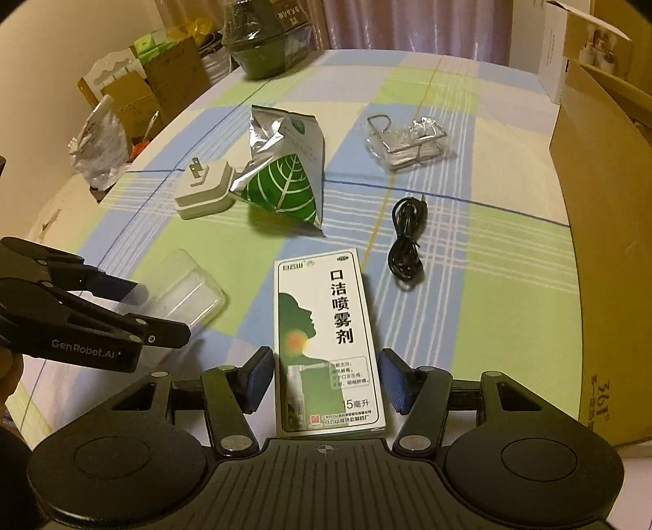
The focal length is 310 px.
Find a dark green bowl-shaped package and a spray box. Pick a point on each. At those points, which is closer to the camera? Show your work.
Dark green bowl-shaped package: pixel (265, 34), depth ~ 39.4 cm
Spray box: pixel (327, 369), depth ~ 13.6 cm
Compare the depths: 13.6 < 39.4
Closer: spray box
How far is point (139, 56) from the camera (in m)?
0.905
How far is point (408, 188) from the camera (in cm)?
26.6
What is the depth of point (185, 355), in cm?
20.9
